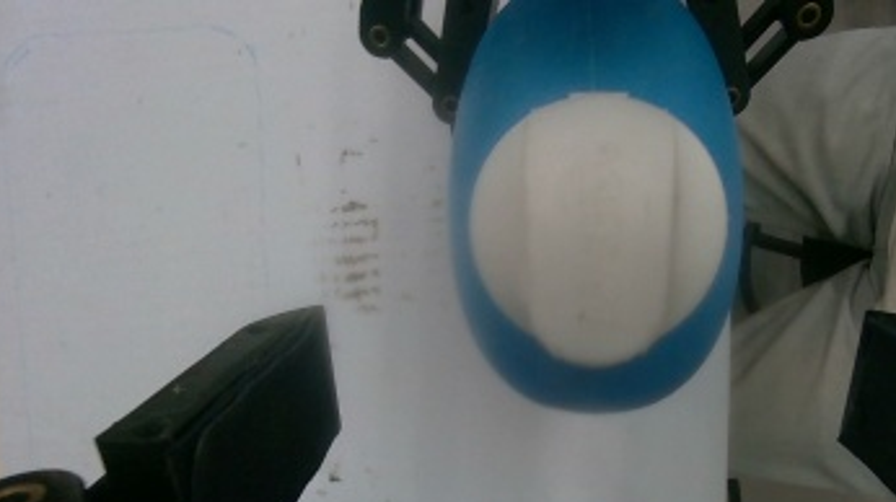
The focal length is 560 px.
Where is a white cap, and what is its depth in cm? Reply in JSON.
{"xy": [599, 205], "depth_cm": 7.1}
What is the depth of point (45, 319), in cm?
38.4
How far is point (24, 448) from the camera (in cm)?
39.2
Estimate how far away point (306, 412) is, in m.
0.086
